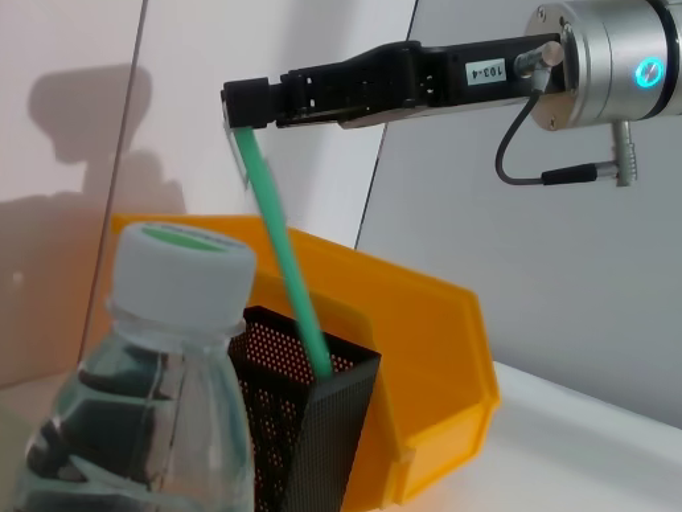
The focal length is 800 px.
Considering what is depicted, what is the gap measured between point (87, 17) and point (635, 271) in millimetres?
558

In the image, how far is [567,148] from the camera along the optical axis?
0.799 m

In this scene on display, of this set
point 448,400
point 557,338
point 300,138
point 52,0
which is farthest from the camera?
point 557,338

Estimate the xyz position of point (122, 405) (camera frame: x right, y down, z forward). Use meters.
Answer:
(-0.049, 0.034, 0.182)

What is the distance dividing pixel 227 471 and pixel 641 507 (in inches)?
17.20

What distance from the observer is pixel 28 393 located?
49.3 cm

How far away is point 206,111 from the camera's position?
0.578m

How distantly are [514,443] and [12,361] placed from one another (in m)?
0.356

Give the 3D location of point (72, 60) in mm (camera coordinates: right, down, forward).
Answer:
(-150, -110, 454)

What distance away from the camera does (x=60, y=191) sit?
0.479 m

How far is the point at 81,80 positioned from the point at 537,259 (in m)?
0.506

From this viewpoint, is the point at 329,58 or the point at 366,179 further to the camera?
the point at 366,179

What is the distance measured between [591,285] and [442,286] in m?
0.344

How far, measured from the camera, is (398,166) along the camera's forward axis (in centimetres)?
86.7

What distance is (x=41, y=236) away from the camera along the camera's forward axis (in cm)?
47.8

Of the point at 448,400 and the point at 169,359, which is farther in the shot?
the point at 448,400

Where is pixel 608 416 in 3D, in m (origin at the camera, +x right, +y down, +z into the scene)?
(0.238, 0.143, 0.721)

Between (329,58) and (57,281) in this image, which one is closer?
(57,281)

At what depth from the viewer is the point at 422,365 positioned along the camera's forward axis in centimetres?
51.1

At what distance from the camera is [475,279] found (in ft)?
2.770

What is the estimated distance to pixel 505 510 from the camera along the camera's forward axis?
0.495m

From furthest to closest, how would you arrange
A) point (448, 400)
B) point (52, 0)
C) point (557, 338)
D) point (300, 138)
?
1. point (557, 338)
2. point (300, 138)
3. point (448, 400)
4. point (52, 0)

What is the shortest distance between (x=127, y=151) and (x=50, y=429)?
1.172 ft
